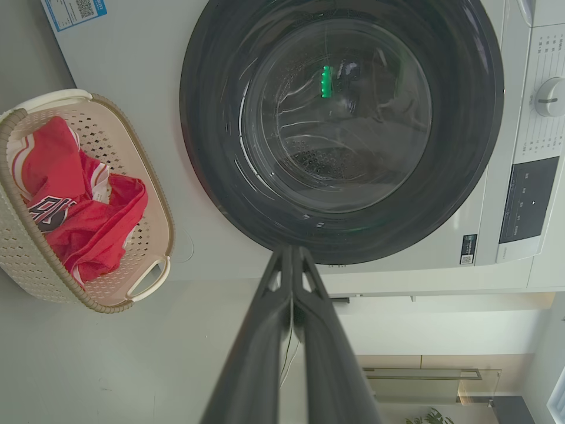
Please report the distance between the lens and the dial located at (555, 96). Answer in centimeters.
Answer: The dial located at (555, 96) sits about 41.0 centimeters away.
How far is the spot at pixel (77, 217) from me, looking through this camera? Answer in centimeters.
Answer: Around 40.4 centimeters.
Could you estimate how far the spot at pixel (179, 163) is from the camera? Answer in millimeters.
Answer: Roughly 534 millimeters.
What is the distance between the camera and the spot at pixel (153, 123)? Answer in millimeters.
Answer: Depth: 513 millimeters.
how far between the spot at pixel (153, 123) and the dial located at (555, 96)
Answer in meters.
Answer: It comes to 0.644 meters.
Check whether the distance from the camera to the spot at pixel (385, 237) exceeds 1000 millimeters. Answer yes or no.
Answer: No.
